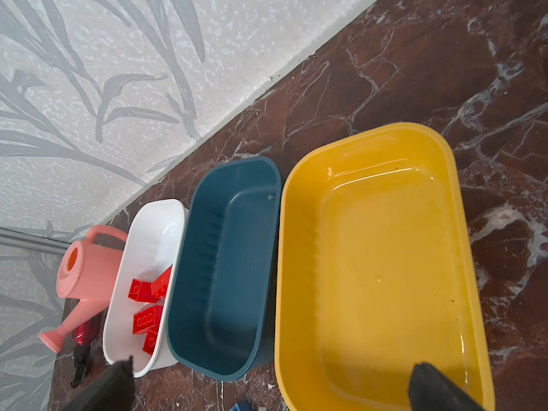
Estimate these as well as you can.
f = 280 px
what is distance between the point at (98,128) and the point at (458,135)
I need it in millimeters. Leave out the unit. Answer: 598
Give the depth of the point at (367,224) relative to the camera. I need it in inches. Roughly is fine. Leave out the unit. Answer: 12
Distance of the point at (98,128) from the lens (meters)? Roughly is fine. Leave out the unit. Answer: 0.56
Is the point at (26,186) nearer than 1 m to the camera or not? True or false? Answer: True
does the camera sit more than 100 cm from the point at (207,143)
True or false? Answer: False
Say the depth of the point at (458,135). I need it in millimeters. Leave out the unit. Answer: 292
